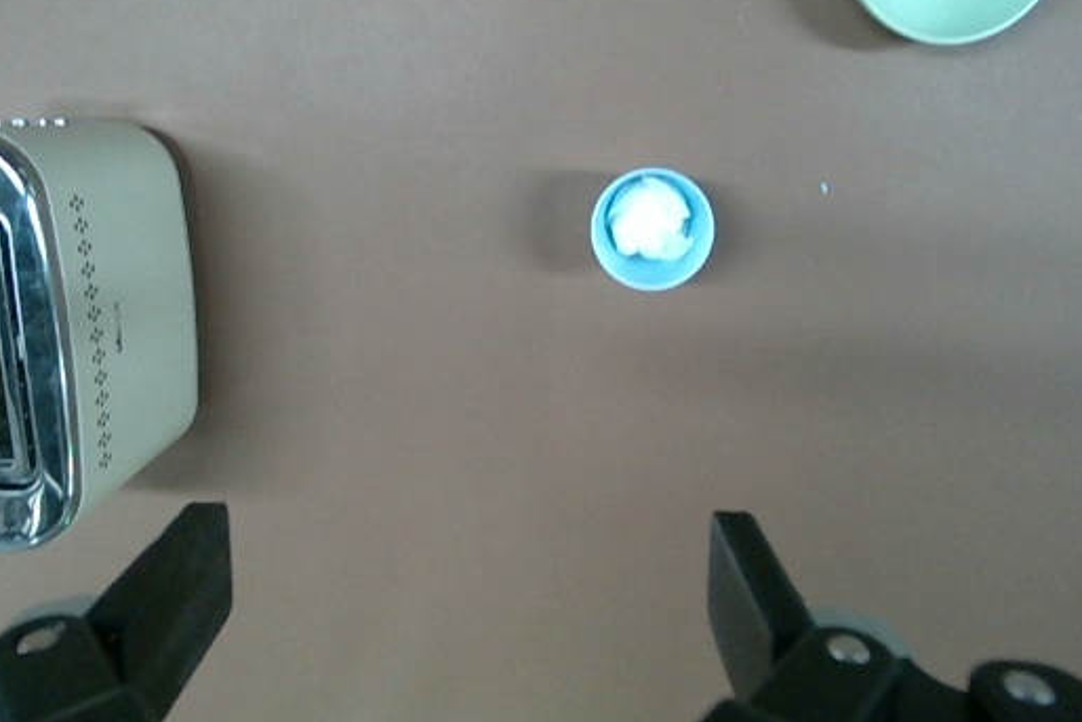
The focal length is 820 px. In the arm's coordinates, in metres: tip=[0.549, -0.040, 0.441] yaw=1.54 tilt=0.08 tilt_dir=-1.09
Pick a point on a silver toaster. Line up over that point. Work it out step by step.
Silver toaster: pixel (32, 232)
Going straight down, the gripper lands at: (549, 255)
Gap right in the picture ≈ -0.278 m
Gap up in the picture ≈ 0.040 m
Picture right, in the arm's axes = (cos(yaw), sin(yaw)) = (cos(1.54), sin(1.54)) = (0.031, 1.000)
Picture up, in the arm's axes = (-sin(yaw), cos(yaw)) = (-1.000, 0.031)
Move = gap right * picture right + gap up * picture up = -0.278 * (0.031, 1.000) + 0.040 * (-1.000, 0.031) = (-0.049, -0.277) m
New position = tip + move = (0.549, -0.040) + (-0.049, -0.277) = (0.500, -0.317) m
Length of the move = sqrt((-0.049)^2 + (-0.277)^2) = 0.281 m
Already lined up (within 0.02 m)? 0.281 >= 0.02, so no
